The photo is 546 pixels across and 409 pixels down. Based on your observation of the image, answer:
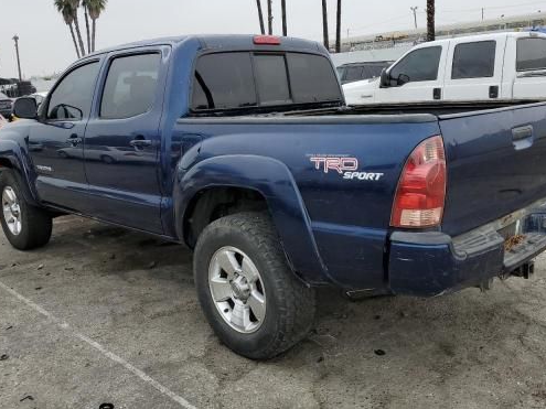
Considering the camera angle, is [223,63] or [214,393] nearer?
[214,393]

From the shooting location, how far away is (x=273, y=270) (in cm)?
292

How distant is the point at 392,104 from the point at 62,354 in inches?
114

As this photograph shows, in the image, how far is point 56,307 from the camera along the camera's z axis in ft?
13.6

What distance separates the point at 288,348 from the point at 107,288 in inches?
77.0

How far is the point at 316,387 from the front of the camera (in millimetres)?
2926

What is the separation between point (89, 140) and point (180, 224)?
1205 millimetres

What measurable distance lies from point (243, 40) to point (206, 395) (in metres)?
2.37

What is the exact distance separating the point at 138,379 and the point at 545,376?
2.16 metres

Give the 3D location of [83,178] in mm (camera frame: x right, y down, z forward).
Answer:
(-1475, -206, 4401)

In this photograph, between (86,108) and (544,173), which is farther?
(86,108)

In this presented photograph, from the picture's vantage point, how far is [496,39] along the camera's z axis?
756 centimetres

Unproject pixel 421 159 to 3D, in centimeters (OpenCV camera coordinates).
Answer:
(63, -19, 235)

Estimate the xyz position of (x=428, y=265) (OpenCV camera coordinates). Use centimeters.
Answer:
(66, 26, 238)

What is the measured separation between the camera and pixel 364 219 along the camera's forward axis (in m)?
2.52

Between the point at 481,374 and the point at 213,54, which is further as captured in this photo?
the point at 213,54

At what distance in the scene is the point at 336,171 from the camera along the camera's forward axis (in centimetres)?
257

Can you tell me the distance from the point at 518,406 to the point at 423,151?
1.35 metres

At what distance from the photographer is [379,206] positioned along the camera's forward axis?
247cm

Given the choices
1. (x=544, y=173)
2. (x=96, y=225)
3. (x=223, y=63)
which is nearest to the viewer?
(x=544, y=173)

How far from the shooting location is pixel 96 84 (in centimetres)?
426

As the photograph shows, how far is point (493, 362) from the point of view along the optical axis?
3.08 m

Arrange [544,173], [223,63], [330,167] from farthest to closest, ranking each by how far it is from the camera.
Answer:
[223,63] → [544,173] → [330,167]
